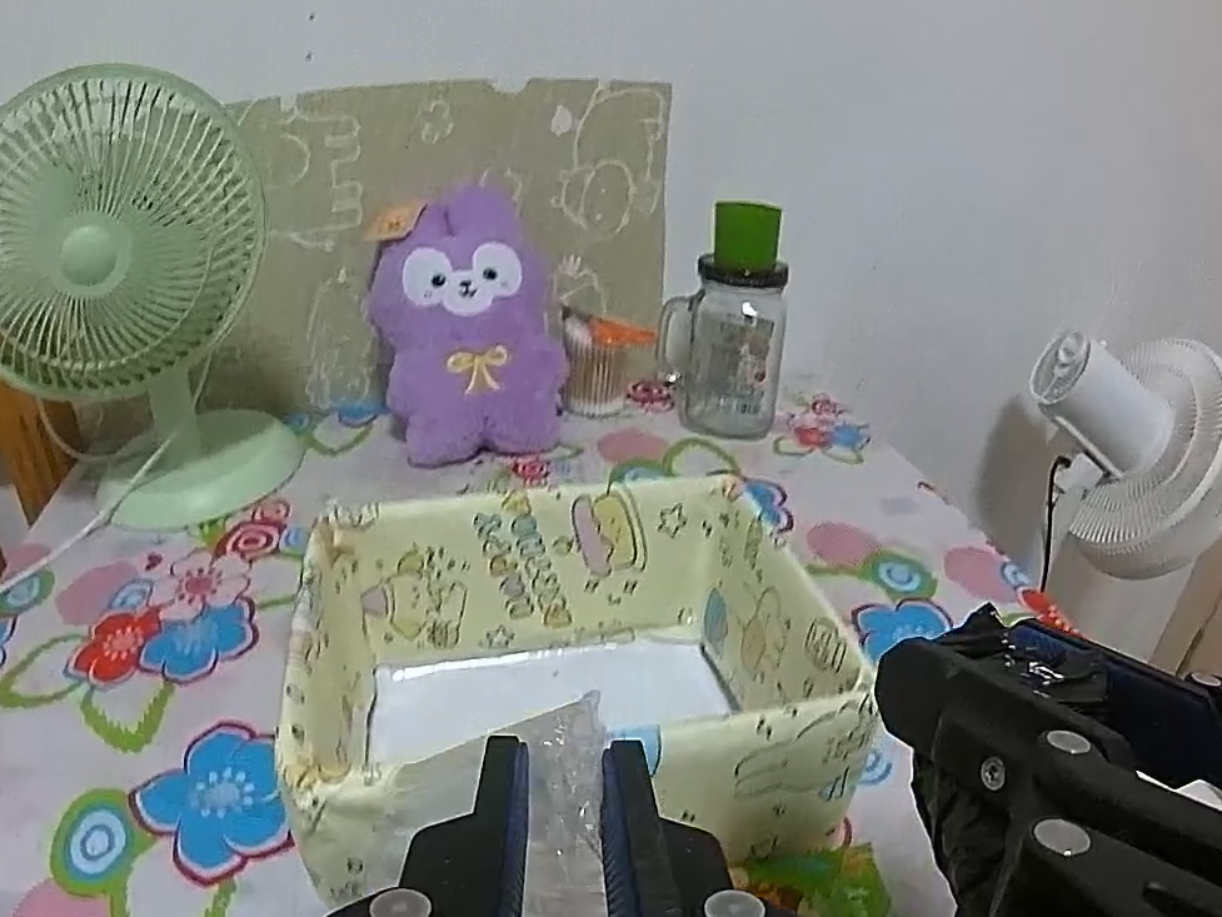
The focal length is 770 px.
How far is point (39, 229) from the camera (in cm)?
33.5
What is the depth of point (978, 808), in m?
0.109
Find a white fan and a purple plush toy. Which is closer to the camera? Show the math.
White fan: at (1145, 449), depth ≈ 62.9 cm
Purple plush toy: at (470, 338), depth ≈ 54.1 cm
Comparison: 54.1 < 62.9
Answer: purple plush toy
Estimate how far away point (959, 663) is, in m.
0.119
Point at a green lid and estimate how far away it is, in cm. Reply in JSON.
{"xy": [746, 235], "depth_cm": 52.6}
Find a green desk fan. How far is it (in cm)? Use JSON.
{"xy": [108, 273], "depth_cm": 36.2}
